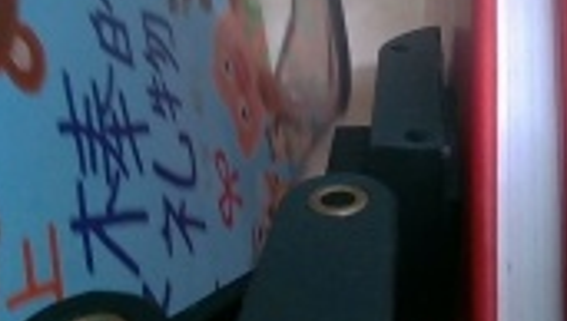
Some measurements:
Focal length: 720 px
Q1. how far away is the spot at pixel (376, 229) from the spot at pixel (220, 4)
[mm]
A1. 191 millimeters.

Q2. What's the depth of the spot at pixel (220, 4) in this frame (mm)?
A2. 250 millimeters.

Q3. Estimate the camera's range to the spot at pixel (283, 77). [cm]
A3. 30.9 centimeters.

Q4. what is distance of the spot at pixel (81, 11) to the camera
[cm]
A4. 15.4 centimeters.

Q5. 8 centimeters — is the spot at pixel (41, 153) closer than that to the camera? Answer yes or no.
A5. No.

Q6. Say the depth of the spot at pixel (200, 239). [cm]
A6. 19.5 centimeters.

